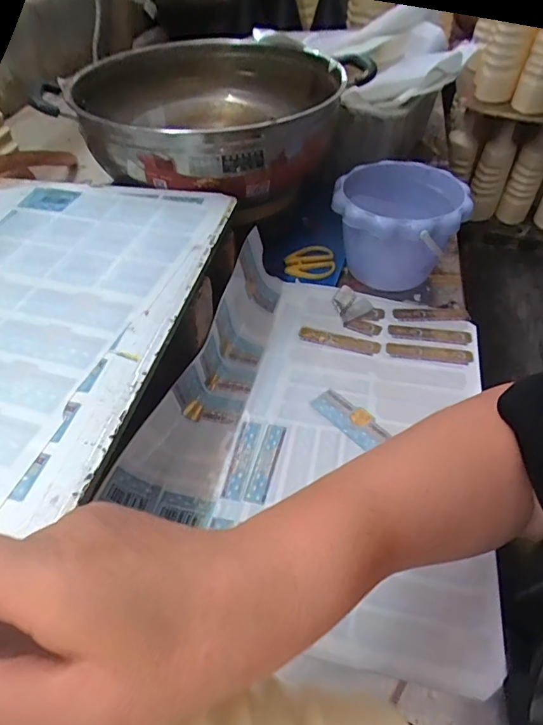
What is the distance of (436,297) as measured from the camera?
0.618m

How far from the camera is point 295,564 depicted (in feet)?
0.644

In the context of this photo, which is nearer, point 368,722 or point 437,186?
point 368,722

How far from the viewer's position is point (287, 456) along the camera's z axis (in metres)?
0.450

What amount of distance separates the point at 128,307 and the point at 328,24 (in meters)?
0.829

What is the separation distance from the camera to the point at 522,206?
51.93 inches

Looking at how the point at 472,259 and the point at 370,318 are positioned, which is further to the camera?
the point at 472,259

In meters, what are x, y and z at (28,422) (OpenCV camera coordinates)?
(-0.163, 0.040, 0.330)

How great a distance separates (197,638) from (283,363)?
1.268 feet

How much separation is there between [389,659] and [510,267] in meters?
1.027

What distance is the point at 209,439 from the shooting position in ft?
1.523

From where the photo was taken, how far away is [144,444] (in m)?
0.439

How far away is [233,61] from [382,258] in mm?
335

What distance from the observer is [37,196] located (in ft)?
1.742

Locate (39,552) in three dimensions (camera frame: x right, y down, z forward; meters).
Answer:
(-0.074, 0.061, 0.158)

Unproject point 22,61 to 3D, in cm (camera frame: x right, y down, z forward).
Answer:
(-49.8, -60.1, 98.6)

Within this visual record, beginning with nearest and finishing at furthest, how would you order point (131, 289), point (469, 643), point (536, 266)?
point (469, 643)
point (131, 289)
point (536, 266)

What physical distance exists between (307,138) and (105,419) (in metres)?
0.415

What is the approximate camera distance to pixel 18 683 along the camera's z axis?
0.154m

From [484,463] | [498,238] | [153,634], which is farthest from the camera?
[498,238]

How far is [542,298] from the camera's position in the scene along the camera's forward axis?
103.1cm

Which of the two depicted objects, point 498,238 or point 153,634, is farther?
point 498,238

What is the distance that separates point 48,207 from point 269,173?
0.234 meters
